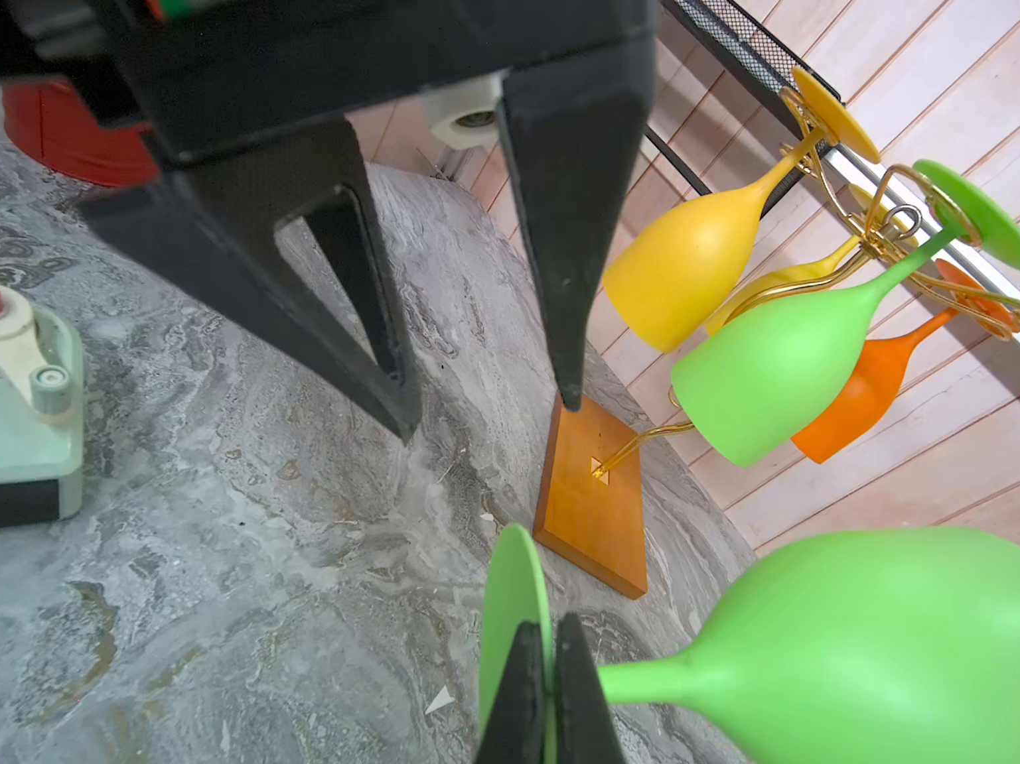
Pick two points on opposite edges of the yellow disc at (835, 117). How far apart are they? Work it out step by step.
Actual size ~ 6.9 cm
Edges: (793, 73), (879, 162)
Size in pixels = sqrt((879 - 793)**2 + (162 - 73)**2) = 124 px
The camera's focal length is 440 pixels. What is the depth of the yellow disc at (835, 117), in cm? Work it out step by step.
Depth = focal length * actual size / size in pixels = 440 * 6.9 / 124 = 24.5 cm
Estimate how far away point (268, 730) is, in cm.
22.1
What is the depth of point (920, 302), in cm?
51.9
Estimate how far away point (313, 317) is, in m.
0.096
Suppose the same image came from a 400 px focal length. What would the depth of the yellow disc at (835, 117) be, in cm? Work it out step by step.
Depth = focal length * actual size / size in pixels = 400 * 6.9 / 124 = 22.3 cm
